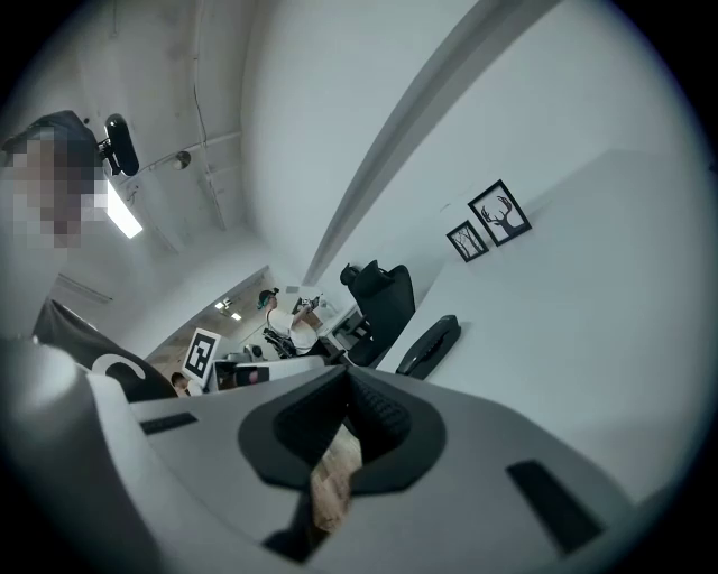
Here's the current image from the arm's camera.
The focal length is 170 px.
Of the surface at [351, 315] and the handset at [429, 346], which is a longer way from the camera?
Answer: The surface at [351, 315] is further away.
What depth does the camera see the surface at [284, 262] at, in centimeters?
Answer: Roughly 269.3 centimeters from the viewpoint.
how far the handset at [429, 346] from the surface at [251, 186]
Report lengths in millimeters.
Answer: They're about 2626 millimeters apart.
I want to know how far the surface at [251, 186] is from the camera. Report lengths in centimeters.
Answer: 187.3 centimeters.
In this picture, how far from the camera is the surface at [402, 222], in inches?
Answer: Approximately 42.6 inches.
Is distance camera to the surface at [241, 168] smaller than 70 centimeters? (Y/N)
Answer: N
